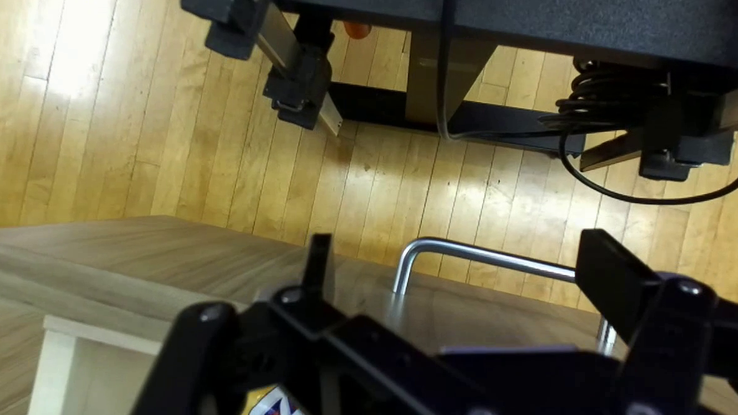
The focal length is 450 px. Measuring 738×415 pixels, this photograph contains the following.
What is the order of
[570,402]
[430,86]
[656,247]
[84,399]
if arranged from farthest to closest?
[656,247] > [430,86] > [84,399] > [570,402]

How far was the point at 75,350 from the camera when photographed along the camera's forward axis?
0.586 ft

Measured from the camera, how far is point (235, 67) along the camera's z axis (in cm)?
97.2

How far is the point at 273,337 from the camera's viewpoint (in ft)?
0.349

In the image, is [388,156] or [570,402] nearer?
[570,402]

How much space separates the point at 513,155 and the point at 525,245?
187mm

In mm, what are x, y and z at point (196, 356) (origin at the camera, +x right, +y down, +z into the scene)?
(-35, 30, 92)

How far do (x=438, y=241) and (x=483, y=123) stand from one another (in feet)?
2.278

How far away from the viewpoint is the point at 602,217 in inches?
36.51

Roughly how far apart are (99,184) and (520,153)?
2.976ft

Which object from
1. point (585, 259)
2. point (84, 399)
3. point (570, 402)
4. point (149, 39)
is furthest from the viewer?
point (149, 39)

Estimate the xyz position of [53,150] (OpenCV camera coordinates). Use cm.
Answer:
(-69.8, -12.6, 100.4)

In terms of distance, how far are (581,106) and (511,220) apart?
2.195ft

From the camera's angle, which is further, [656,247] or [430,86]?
[656,247]

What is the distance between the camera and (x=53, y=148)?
1.004 metres

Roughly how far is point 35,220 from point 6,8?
0.477 metres

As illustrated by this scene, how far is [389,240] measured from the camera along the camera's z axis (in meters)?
0.958

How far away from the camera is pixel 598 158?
1.106 ft

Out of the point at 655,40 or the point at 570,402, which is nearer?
the point at 570,402

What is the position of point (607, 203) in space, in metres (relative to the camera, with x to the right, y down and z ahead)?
(0.488, -0.009, 0.926)

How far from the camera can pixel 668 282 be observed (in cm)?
11.1

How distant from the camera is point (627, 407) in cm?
7.0

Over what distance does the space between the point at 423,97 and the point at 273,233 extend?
489 millimetres
